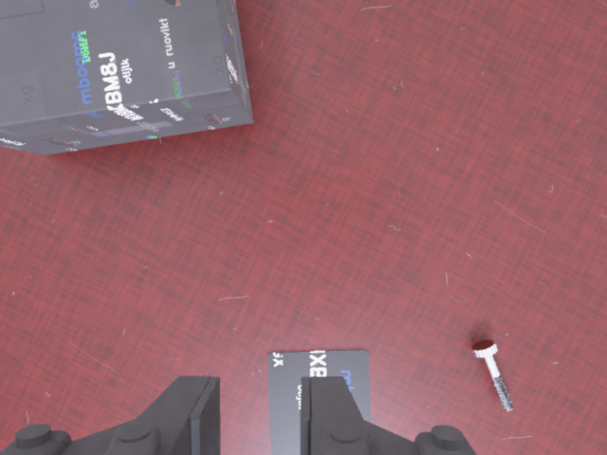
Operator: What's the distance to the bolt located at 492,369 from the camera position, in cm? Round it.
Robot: 22
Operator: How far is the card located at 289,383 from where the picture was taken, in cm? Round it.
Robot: 23
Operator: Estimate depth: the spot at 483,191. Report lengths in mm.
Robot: 226
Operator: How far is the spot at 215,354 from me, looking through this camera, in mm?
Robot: 232
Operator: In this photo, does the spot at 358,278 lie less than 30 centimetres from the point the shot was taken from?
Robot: yes
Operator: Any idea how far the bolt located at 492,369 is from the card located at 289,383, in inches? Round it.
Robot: 4
